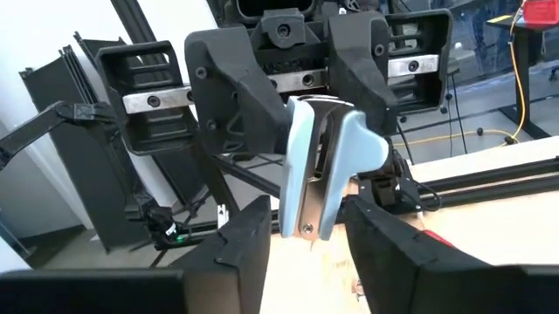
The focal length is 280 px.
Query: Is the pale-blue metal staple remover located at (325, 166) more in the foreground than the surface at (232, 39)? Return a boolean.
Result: True
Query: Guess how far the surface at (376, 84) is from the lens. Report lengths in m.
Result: ~0.095 metres
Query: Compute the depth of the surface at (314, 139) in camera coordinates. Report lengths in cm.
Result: ~9.2 centimetres
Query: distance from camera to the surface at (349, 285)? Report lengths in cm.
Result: ~48.2 centimetres
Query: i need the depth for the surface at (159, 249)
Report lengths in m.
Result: ~0.798 metres
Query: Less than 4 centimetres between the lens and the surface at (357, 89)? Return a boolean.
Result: False
